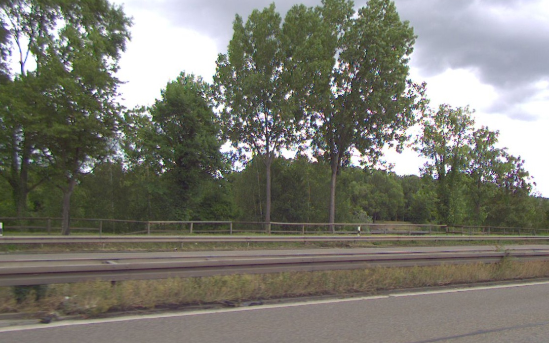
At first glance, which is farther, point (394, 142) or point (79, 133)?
point (394, 142)

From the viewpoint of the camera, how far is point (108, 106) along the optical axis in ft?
75.8

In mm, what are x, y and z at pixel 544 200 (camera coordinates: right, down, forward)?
(40267, 4198, 72265)

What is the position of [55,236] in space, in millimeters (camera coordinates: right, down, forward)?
(-10140, 2886, 22302)

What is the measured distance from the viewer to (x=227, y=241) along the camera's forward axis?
27027mm

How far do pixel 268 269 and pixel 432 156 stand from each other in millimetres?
42836

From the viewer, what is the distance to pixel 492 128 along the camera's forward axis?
51.3m

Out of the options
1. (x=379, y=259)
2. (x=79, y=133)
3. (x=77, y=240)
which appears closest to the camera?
(x=379, y=259)

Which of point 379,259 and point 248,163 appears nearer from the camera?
point 379,259

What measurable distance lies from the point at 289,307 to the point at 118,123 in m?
17.1

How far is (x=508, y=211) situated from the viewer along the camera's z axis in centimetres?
5427

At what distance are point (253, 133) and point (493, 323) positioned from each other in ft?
98.1

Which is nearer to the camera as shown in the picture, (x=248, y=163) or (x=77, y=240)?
(x=77, y=240)

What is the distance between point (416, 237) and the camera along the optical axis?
35.6m

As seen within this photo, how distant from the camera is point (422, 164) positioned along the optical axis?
49642 millimetres

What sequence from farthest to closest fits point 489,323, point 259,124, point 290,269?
point 259,124 → point 290,269 → point 489,323

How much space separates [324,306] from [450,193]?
42.9 m

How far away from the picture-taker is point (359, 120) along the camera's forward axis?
125 ft

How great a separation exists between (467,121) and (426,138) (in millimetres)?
4178

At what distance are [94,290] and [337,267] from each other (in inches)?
216

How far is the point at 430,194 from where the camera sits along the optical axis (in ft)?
160

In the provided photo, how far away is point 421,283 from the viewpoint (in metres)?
11.5

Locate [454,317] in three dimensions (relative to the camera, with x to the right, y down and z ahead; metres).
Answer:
(2.88, 2.24, 7.59)
